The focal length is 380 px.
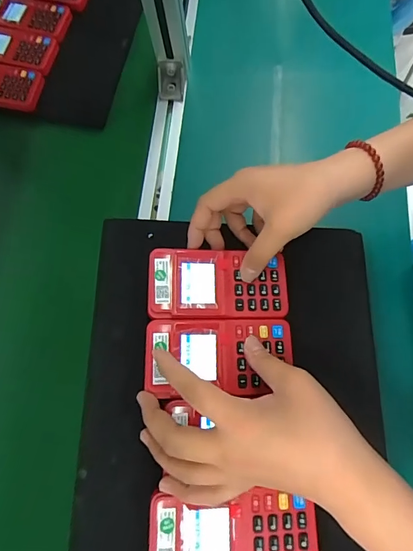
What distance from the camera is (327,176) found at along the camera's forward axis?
0.291 m

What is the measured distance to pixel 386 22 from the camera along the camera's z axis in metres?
0.745

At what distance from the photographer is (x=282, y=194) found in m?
0.298

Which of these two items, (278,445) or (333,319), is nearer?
(278,445)

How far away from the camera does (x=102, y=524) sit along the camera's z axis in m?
0.308

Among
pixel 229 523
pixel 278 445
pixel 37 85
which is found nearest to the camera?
pixel 278 445

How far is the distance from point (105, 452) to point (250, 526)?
12.1 centimetres

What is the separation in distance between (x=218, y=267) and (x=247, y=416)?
13.1 centimetres

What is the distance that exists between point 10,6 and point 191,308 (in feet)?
1.892

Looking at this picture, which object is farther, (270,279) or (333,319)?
(333,319)

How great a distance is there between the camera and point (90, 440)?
31.1cm

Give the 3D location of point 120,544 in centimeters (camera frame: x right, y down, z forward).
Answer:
(-6.4, 20.1, 30.8)

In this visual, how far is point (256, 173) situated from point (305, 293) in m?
0.136

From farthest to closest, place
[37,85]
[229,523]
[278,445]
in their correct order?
[37,85] > [229,523] > [278,445]

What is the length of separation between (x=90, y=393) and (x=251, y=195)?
206 millimetres

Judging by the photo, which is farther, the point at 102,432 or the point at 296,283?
the point at 296,283

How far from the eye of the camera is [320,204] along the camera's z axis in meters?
0.296

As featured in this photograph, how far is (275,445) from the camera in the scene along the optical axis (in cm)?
24.5

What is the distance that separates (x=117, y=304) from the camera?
0.345 meters

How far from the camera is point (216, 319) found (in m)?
0.327

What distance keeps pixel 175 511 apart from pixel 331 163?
287mm

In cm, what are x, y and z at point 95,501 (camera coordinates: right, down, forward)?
(-8.3, 17.0, 30.8)

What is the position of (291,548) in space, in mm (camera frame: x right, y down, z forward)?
(63, 198, 291)
